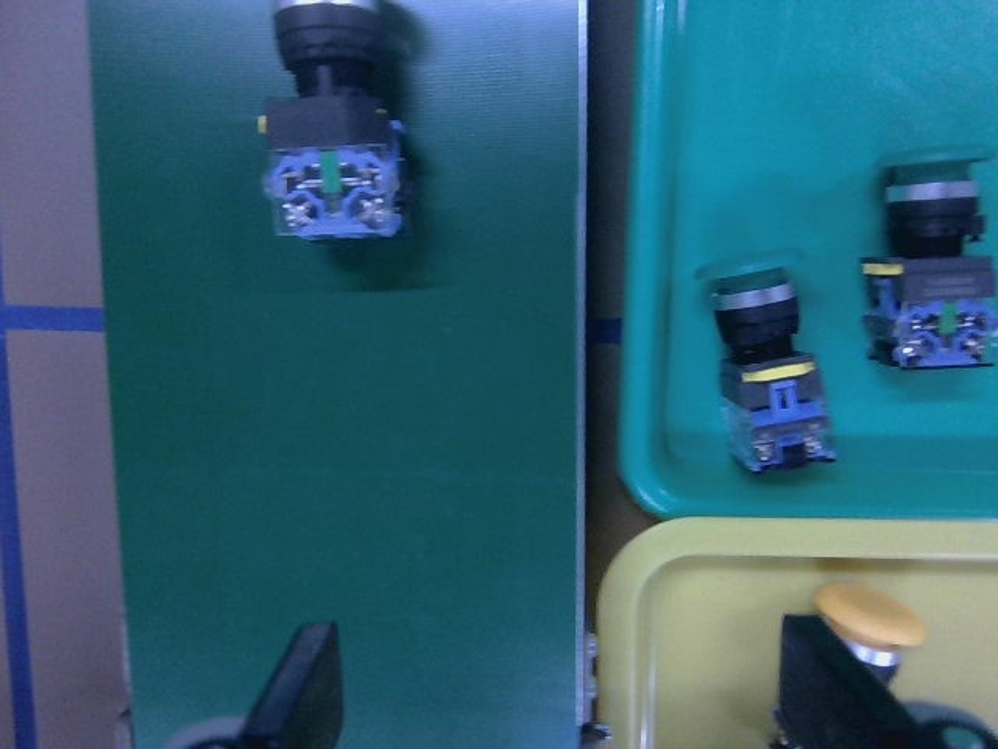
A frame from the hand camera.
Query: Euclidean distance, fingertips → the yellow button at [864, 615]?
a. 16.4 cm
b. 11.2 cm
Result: a.
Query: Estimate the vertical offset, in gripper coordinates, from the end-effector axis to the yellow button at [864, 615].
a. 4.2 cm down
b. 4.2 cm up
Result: a.
